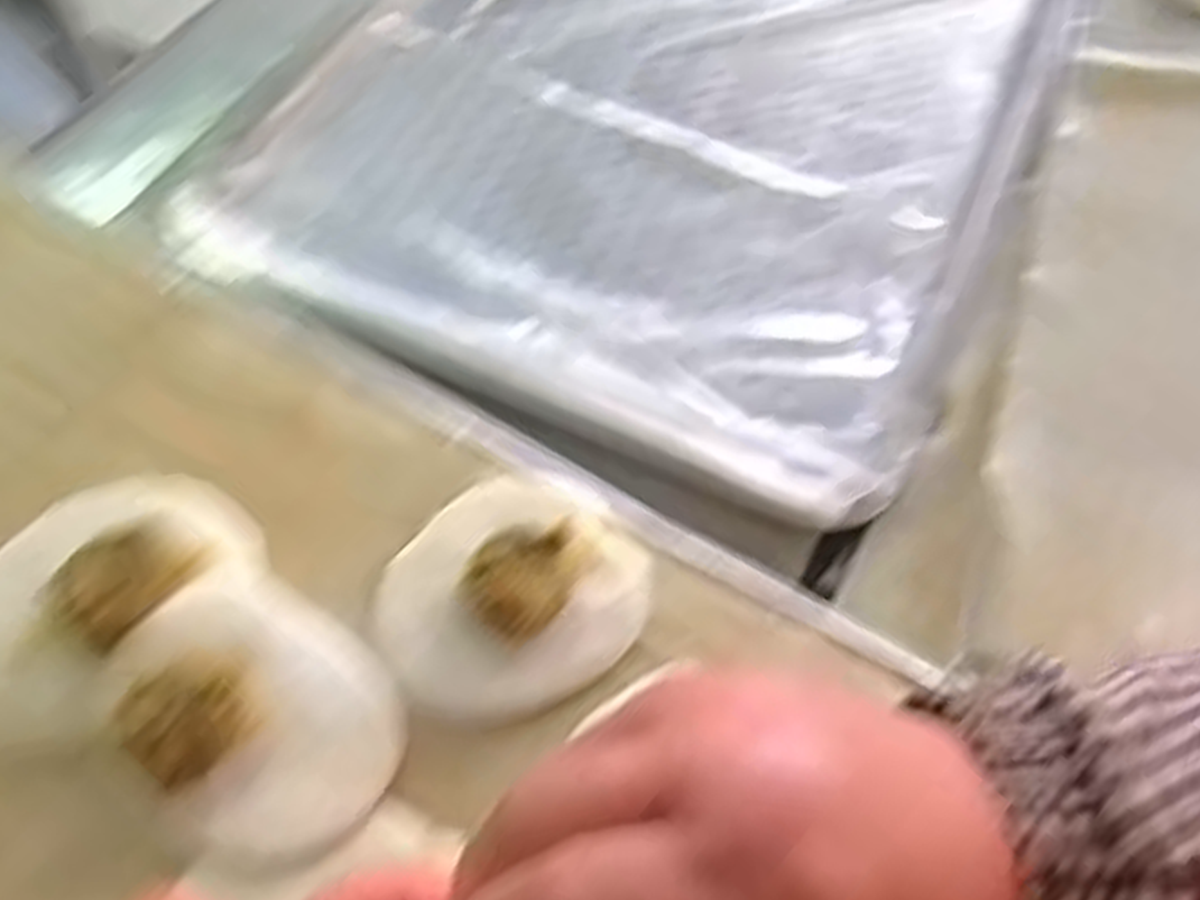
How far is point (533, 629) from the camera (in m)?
0.44
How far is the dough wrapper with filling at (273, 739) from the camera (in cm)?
41.3
